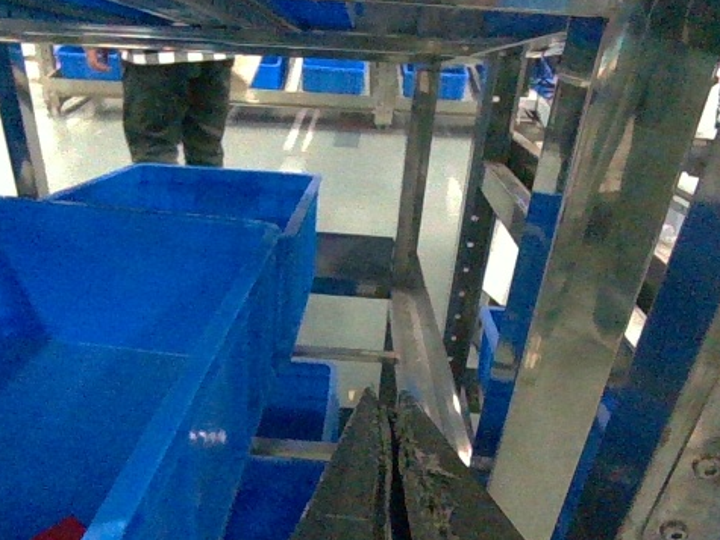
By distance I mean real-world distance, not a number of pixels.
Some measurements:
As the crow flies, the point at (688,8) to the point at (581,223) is 7 cm.
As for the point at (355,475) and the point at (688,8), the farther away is the point at (688,8).
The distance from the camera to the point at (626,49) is 19 cm.
